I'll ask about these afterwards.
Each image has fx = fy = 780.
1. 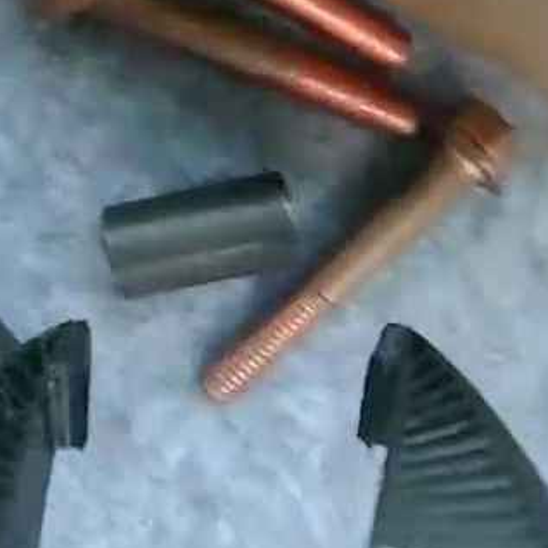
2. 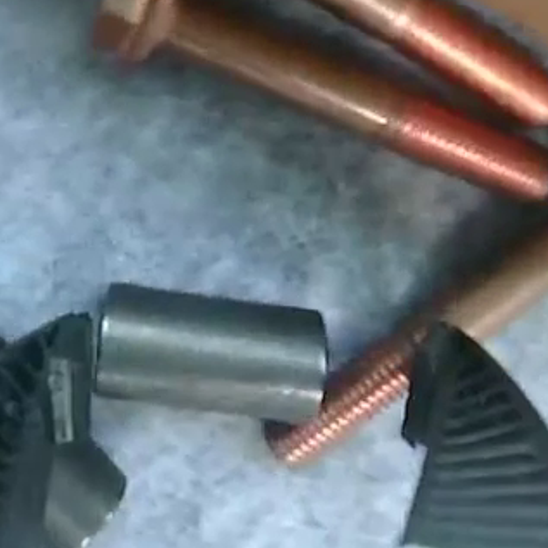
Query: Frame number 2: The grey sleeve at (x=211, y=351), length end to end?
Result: 0.033 m
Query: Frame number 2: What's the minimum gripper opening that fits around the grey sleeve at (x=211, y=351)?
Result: 0.016 m
